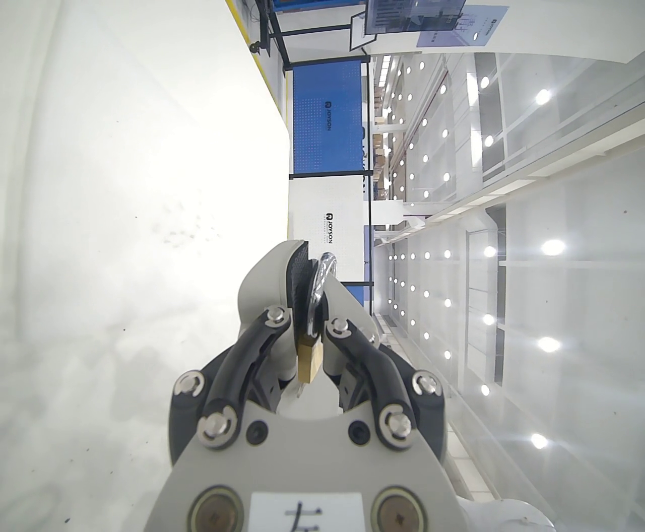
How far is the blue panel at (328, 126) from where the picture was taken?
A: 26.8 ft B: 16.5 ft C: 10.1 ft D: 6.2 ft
C
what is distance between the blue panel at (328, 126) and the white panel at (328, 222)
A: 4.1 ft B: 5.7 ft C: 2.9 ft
A
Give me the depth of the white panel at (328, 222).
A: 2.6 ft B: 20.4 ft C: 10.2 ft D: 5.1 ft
C
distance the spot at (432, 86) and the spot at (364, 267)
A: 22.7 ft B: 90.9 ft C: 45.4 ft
A
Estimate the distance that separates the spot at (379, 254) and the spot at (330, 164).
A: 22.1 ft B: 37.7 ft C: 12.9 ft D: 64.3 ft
A
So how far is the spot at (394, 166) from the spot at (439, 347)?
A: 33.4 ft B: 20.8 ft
B
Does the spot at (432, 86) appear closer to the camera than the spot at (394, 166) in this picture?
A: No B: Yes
B
